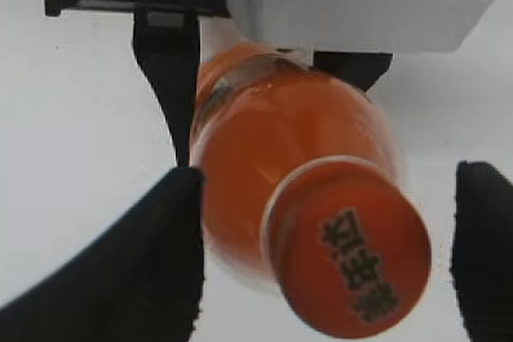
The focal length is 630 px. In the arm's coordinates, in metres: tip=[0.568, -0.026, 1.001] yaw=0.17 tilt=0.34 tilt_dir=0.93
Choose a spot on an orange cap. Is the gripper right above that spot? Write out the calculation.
Orange cap: pixel (357, 265)
Spot straight below the gripper: (334, 213)
Error right in the picture ≈ 0.002 m
Error up in the picture ≈ -0.006 m
Picture right, in the arm's axes = (cos(yaw), sin(yaw)) = (cos(0.17), sin(0.17)) = (0.986, 0.169)
Picture up, in the arm's axes = (-sin(yaw), cos(yaw)) = (-0.169, 0.986)
Move = error right × picture right + error up × picture up = 0.002 × (0.986, 0.169) + (-0.006) × (-0.169, 0.986) = (0.003, -0.006) m
Target = tip + move = (0.568, -0.026) + (0.003, -0.006) = (0.571, -0.032) m
Distance to move = √(0.003² + (-0.006)²) = 0.007 m
Lined up (within 0.02 m)? 0.007 < 0.02, so yes
